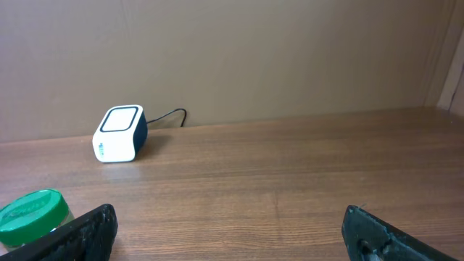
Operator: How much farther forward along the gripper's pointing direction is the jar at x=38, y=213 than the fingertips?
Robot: Around 11.9 cm to go.
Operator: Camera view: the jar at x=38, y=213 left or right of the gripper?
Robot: Left, that's it.
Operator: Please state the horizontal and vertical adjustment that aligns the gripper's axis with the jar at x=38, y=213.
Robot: Go 21.0 cm to the left and 11.7 cm down.
